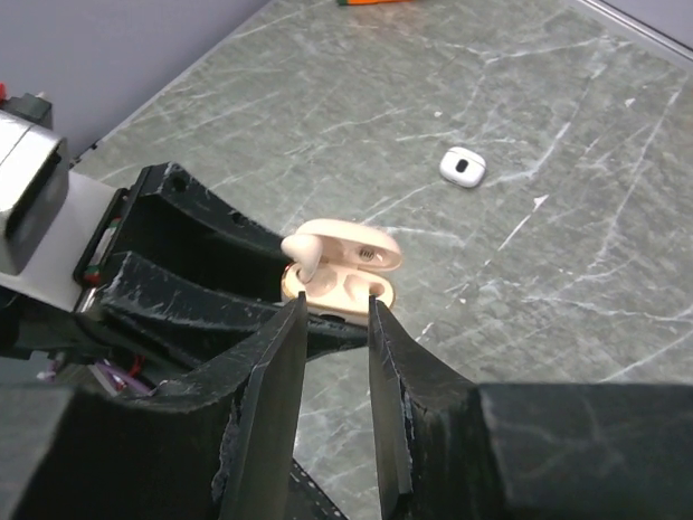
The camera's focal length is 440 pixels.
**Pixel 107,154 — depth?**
61.5 centimetres.

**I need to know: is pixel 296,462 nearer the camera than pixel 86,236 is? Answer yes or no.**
No.

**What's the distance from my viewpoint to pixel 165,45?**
63.5 centimetres.

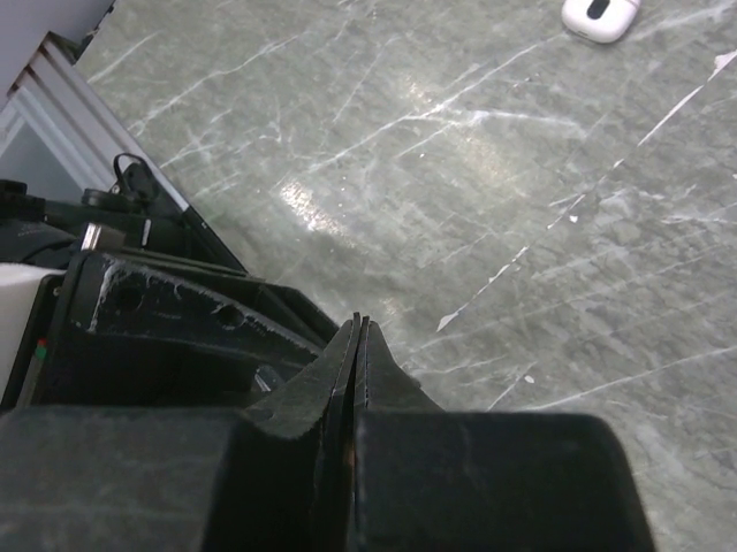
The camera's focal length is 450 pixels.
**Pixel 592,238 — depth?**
37.7 centimetres.

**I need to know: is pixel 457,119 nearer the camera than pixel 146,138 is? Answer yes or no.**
Yes.

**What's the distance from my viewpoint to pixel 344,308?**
43.7 centimetres.

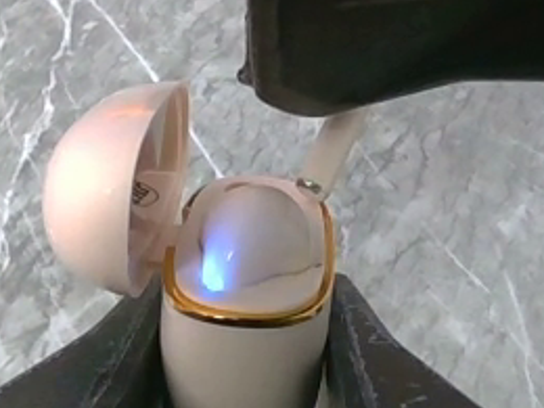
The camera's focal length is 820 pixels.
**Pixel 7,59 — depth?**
45.2 centimetres.

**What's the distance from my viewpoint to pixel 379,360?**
10.1 centimetres.

